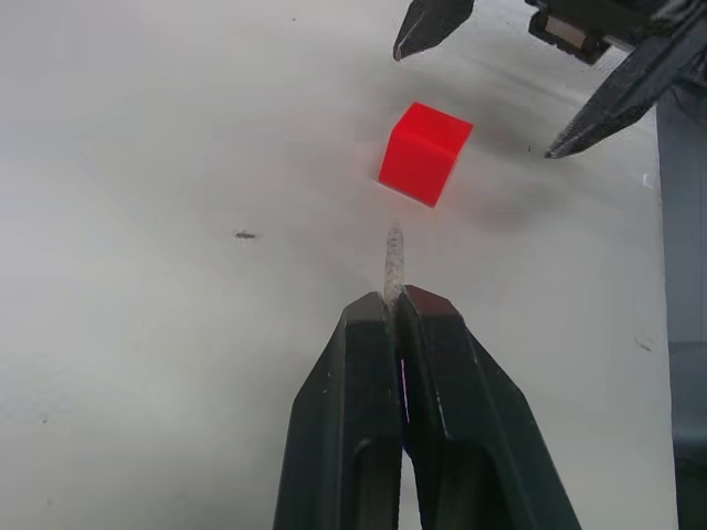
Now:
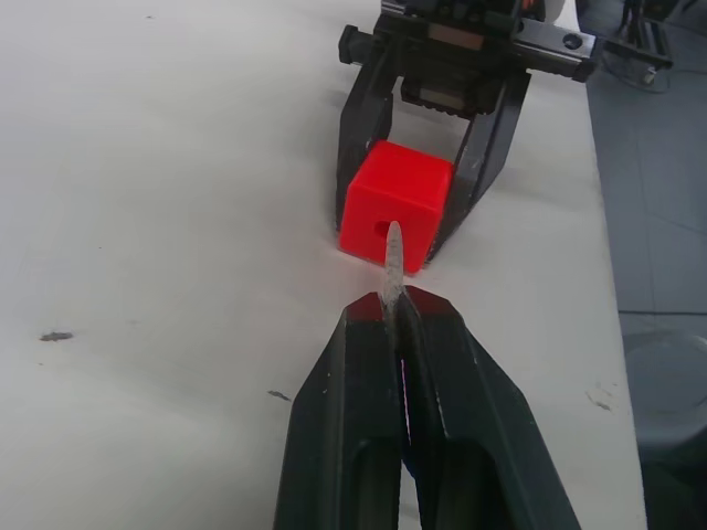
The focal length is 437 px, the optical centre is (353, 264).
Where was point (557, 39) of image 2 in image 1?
moved
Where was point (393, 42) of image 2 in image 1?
moved
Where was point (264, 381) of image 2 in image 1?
hidden
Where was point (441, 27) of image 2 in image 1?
moved
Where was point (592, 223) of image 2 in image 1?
[654, 238]
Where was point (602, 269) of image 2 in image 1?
[660, 277]
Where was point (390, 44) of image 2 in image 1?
moved
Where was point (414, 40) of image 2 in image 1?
moved
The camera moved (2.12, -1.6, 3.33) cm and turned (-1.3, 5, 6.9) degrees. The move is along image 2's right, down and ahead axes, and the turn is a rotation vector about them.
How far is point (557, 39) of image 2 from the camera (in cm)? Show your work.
In image 1: it moved, so can't triangulate
Depth ≈ 14.2 cm
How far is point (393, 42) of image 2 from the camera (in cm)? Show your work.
In image 1: it moved, so can't triangulate
Depth ≈ 15.7 cm
